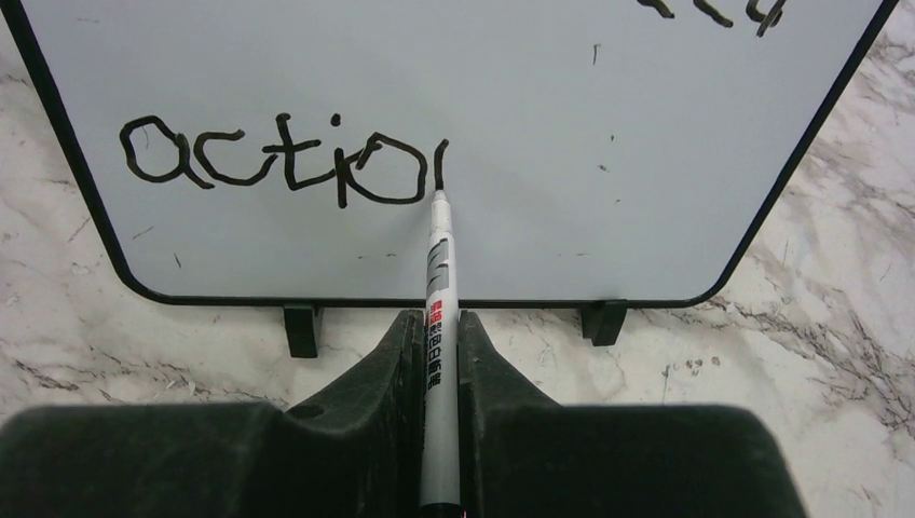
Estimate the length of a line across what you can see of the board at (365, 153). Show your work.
True span: about 30.0 cm
Endpoints: (65, 153), (803, 153)
Apparent span = 803 - 65 = 738 px
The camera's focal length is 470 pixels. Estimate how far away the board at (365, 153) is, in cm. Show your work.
Distance = focal length * true span / apparent span = 470 * 30.0 / 738 = 19.1 cm
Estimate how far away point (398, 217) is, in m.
0.205
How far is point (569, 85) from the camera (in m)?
0.177
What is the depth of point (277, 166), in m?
0.185
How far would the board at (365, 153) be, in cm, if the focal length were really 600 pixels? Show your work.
Distance = focal length * true span / apparent span = 600 * 30.0 / 738 = 24.4 cm
